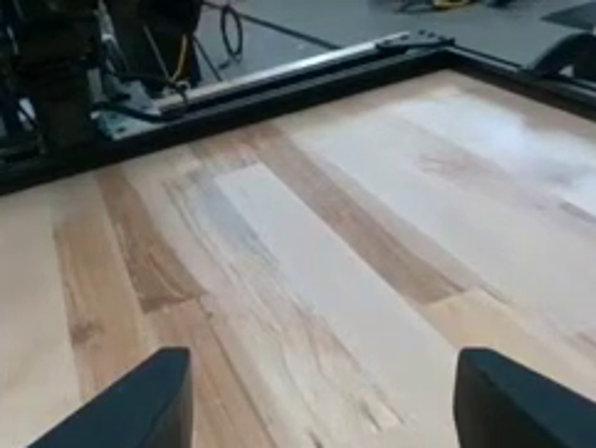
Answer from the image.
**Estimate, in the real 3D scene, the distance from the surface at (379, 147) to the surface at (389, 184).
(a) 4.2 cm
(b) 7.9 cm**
b

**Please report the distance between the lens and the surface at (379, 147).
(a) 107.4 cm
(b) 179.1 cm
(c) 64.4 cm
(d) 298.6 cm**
c

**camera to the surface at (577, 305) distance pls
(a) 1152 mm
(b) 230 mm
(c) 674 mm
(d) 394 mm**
d

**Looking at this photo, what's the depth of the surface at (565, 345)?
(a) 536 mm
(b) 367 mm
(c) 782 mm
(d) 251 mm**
b

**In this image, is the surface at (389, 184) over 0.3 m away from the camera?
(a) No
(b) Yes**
b

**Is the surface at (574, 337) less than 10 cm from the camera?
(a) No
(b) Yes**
a

